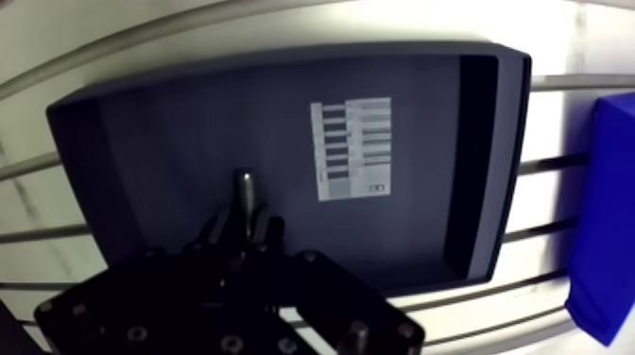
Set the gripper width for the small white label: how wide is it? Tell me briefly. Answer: Looks like 3.6 centimeters.
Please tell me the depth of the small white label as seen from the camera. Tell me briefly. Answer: Roughly 16.1 centimeters.
